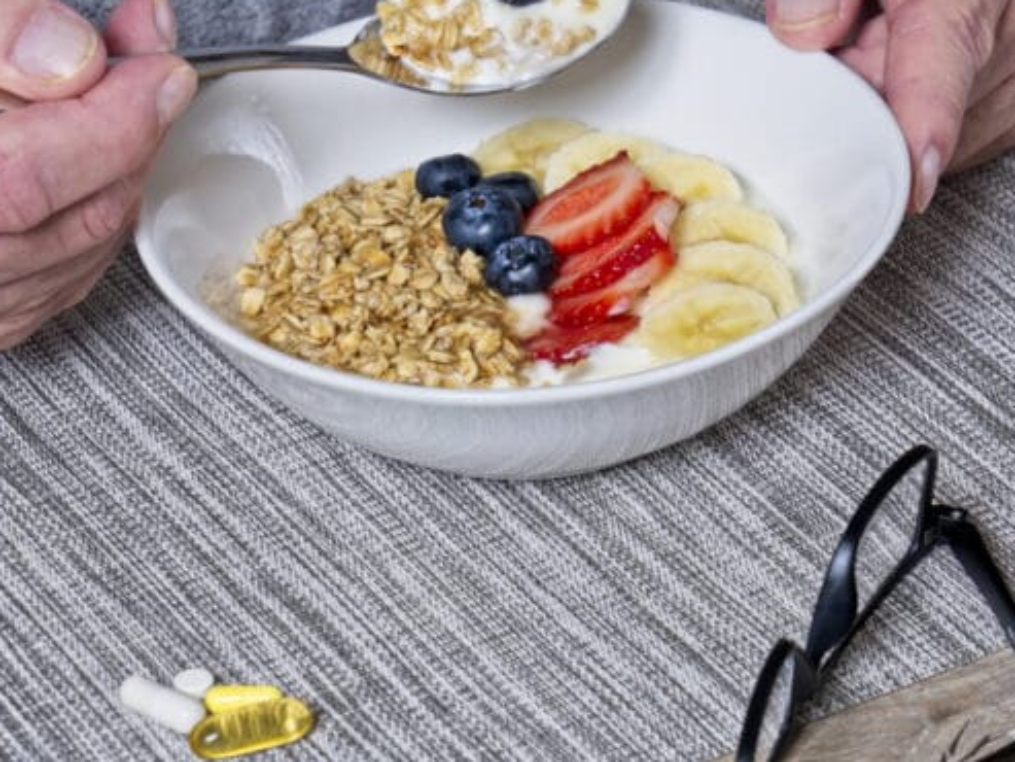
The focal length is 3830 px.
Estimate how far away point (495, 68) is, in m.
0.880
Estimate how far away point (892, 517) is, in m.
0.798
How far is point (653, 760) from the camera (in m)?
0.740
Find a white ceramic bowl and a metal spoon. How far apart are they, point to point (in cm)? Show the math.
White ceramic bowl: at (614, 89), depth ≈ 90.9 cm
Metal spoon: at (208, 62), depth ≈ 84.6 cm
Gap in the image plane ≈ 8.6 cm
Depth gap = 90.9 - 84.6 = 6.3 cm
Total distance = √(gap in the image plane² + depth gap²) = √(8.6² + 6.3²) = 10.7 cm
